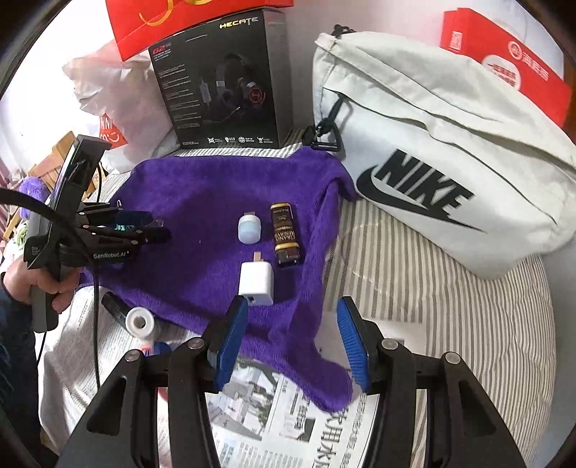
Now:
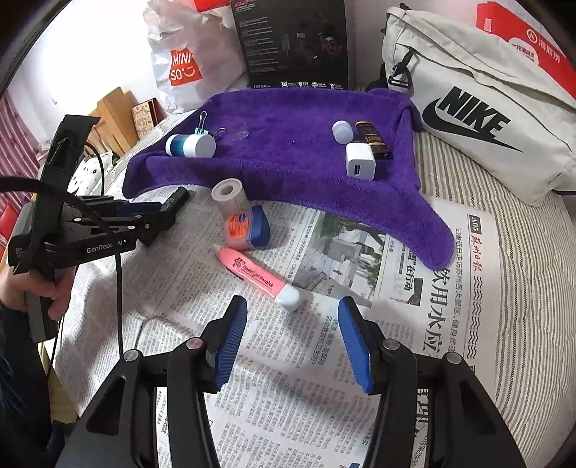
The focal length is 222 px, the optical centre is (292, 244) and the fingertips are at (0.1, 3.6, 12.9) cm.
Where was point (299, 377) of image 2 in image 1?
out of view
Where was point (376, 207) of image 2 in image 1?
[262, 356]
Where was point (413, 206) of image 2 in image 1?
[296, 362]
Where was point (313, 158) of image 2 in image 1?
[216, 270]
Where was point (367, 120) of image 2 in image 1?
[286, 199]
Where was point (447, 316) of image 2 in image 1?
[338, 451]
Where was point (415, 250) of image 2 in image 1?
[306, 392]
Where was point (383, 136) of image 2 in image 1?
[301, 225]
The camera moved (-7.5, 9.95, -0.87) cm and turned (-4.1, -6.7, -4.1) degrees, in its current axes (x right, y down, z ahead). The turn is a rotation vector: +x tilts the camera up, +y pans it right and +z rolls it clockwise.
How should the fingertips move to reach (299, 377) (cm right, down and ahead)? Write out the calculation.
In image 1: out of view, so can't triangulate
Estimated depth ≈ 11.7 cm
Right of the camera ≈ 0.4 cm
Down from the camera ≈ 8.0 cm
From the fingertips = (right, down, depth) − fingertips = (0.4, 8.0, 11.7) − (0.1, 3.6, 12.9) = (0.3, 4.4, -1.2) cm
Is that point where the fingertips would close? no
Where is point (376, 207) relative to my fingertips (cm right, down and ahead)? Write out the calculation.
In image 1: (262, 356)
Lens distortion: too large to triangulate
Estimated depth ≈ 16.1 cm
Right of the camera ≈ 6.5 cm
Down from the camera ≈ -2.9 cm
From the fingertips = (right, down, depth) − fingertips = (6.5, -2.9, 16.1) − (0.1, 3.6, 12.9) = (6.4, -6.5, 3.2) cm
Is that point where the fingertips would close? no
